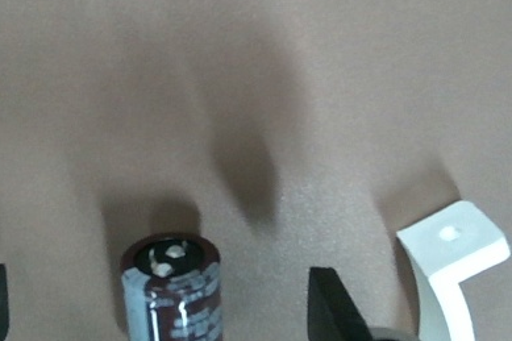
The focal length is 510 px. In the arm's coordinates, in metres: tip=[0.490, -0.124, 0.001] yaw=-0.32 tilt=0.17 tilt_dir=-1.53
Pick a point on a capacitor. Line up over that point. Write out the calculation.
Capacitor: at (173, 267)
Spot straight below the gripper: (157, 294)
Offset right in the picture ≈ 0.005 m
Offset up in the picture ≈ 0.017 m
Picture right, in the arm's axes = (cos(yaw), sin(yaw)) = (cos(-0.32), sin(-0.32)) = (0.949, -0.315)
Picture up, in the arm's axes = (-sin(yaw), cos(yaw)) = (0.315, 0.949)
Move = offset right × picture right + offset up × picture up = 0.005 × (0.949, -0.315) + 0.017 × (0.315, 0.949) = (0.010, 0.015) m
New position = tip + move = (0.490, -0.124) + (0.010, 0.015) = (0.500, -0.109) m
Length of the move = √(0.010² + 0.015²) = 0.018 m
Lined up before the move (within 0.02 m)? 0.018 < 0.02, so yes
